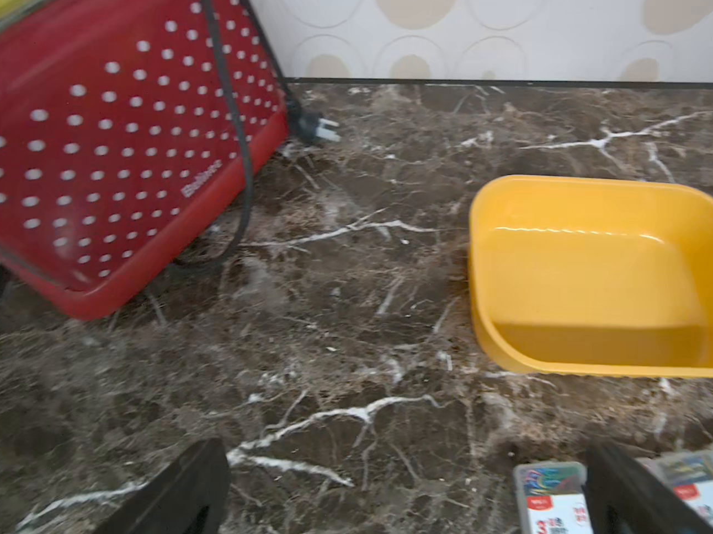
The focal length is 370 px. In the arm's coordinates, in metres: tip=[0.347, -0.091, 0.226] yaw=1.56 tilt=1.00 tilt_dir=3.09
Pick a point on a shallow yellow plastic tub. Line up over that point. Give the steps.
Shallow yellow plastic tub: pixel (620, 281)
Where the gripper would land: (385, 471)
Offset right in the picture ≈ 0.226 m
Offset up in the picture ≈ 0.150 m
Picture right, in the arm's axes = (cos(yaw), sin(yaw)) = (cos(1.56), sin(1.56)) = (0.011, 1.000)
Picture up, in the arm's axes = (-sin(yaw), cos(yaw)) = (-1.000, 0.011)
Move = offset right × picture right + offset up × picture up = 0.226 × (0.011, 1.000) + 0.150 × (-1.000, 0.011) = (-0.148, 0.228) m
Goal = tip + move = (0.347, -0.091) + (-0.148, 0.228) = (0.199, 0.137) m
Length of the move = √((-0.148)² + 0.228²) = 0.272 m
Already lined up (within 0.02 m)? 0.272 ≥ 0.02, so no
